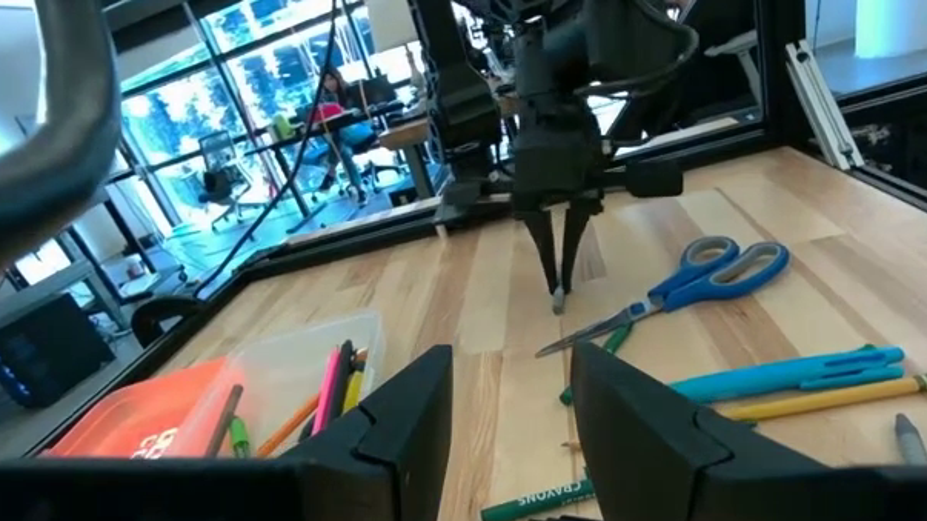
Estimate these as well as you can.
**Starting at the grey pen at (907, 435) in the picture, which direction, left or right, leads horizontally to the green crayon at (574, 492)?**
left

**If I put my fingers on the right side of the grey pen at (907, 435), from the camera's view, are they between the grey pen at (907, 435) and the green crayon at (574, 492)?**
no

